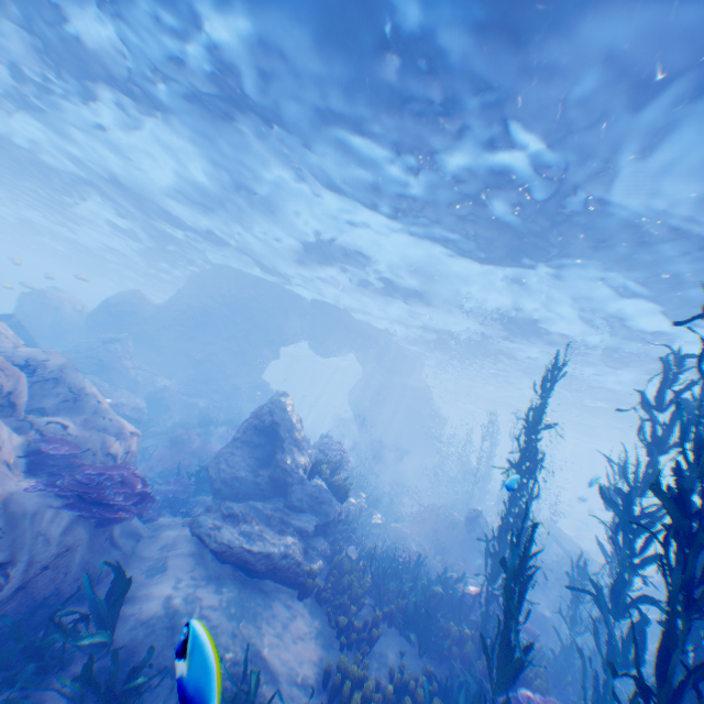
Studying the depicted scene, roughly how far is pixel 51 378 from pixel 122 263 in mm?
35127

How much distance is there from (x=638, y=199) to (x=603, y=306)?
23.5 feet

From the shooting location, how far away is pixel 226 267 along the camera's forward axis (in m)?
27.4

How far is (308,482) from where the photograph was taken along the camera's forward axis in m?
10.1

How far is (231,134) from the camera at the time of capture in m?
12.5

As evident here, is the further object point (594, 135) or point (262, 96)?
point (262, 96)

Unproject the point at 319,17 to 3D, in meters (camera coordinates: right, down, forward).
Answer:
(-0.72, -7.44, 7.82)

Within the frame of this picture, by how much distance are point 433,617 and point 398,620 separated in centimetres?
79

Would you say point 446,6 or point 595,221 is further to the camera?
point 595,221

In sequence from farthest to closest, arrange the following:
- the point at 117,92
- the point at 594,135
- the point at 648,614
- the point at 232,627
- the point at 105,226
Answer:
the point at 105,226 > the point at 648,614 > the point at 117,92 > the point at 594,135 > the point at 232,627

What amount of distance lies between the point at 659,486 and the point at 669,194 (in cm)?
944

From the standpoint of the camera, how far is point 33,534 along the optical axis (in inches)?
228

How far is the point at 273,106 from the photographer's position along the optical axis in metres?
10.7

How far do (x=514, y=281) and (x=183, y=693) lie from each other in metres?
17.2

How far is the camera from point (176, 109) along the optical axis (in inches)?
480

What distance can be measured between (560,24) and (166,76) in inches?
426

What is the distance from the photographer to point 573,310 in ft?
55.7

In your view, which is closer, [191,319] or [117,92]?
[117,92]

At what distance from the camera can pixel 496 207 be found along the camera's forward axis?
1184cm

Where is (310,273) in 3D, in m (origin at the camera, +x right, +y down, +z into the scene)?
(-2.74, -5.23, 23.41)

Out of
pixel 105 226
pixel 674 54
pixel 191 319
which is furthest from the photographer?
pixel 105 226

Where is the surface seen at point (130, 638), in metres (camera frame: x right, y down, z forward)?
(-3.42, 4.42, 5.43)

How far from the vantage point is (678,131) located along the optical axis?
775 centimetres
